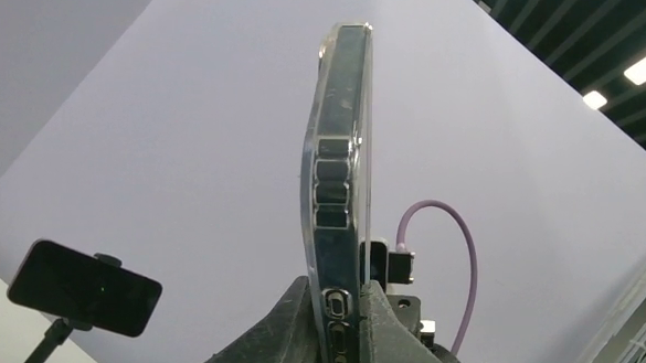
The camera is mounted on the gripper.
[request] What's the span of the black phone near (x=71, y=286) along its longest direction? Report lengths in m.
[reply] Looks like 0.141 m.
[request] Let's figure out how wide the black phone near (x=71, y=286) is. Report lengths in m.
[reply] Best guess: 0.069 m.
